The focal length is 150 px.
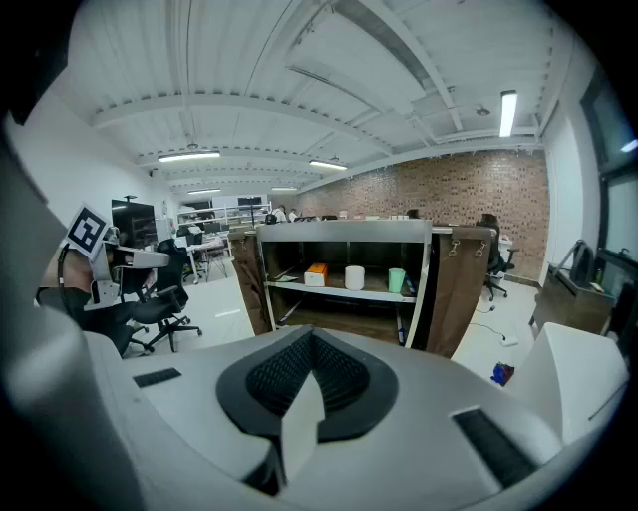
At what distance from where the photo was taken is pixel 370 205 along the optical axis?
152.78 inches

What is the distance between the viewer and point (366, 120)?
6.906 ft

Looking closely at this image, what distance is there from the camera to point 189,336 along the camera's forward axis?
1206 millimetres

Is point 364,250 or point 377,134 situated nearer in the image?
point 364,250

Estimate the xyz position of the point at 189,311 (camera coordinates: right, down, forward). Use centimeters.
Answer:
(-178.8, 81.2, 166.5)

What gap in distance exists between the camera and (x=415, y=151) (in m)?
2.725

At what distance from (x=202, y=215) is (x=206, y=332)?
435.2 centimetres

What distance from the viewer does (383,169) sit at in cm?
342.5

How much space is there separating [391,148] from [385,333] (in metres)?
4.204

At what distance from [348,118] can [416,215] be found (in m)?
2.113

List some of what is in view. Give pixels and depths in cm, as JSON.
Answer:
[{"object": "cart", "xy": [343, 233], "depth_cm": 56.0}]

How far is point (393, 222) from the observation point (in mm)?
485

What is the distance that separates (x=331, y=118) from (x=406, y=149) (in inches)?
83.35

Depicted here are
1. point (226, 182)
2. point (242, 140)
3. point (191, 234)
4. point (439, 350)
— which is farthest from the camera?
point (226, 182)

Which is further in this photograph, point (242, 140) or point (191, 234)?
point (191, 234)

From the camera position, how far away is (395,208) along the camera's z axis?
11.120 ft

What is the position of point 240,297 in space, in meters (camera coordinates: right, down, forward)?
(-1.140, 0.653, 2.060)

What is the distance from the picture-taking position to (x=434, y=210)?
2.719m
